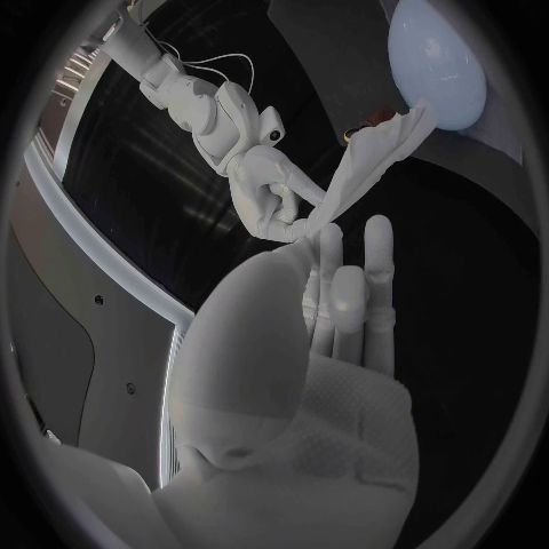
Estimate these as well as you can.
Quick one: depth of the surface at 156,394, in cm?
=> 81 cm.
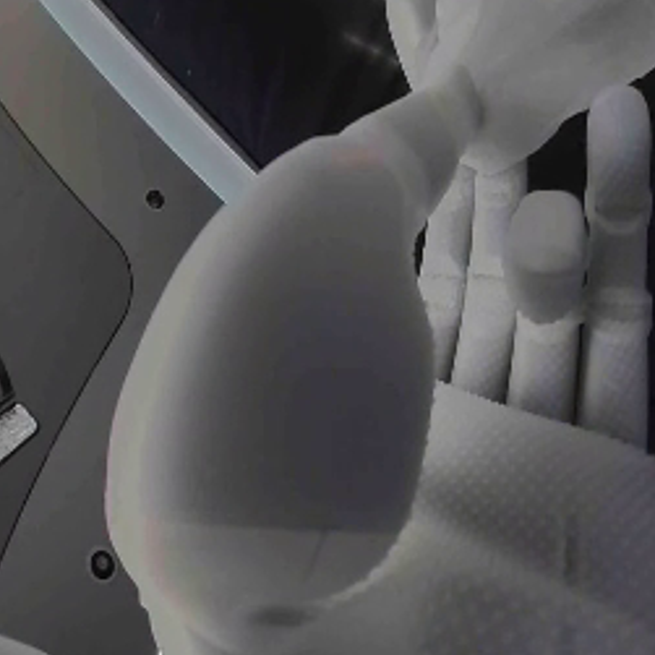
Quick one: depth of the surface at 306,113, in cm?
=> 130 cm.
